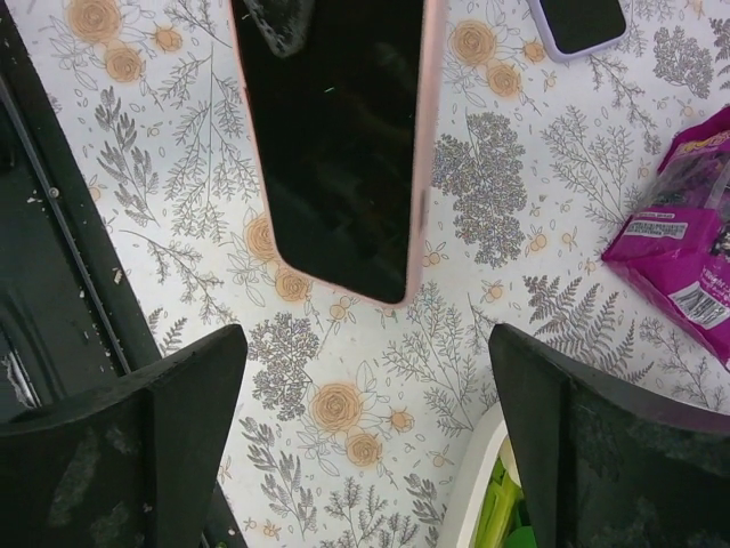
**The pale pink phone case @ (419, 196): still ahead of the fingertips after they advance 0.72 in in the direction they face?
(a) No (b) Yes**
b

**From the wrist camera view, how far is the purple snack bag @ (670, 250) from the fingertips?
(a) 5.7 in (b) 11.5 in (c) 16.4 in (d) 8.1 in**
b

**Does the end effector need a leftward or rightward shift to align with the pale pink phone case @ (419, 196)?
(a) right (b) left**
a

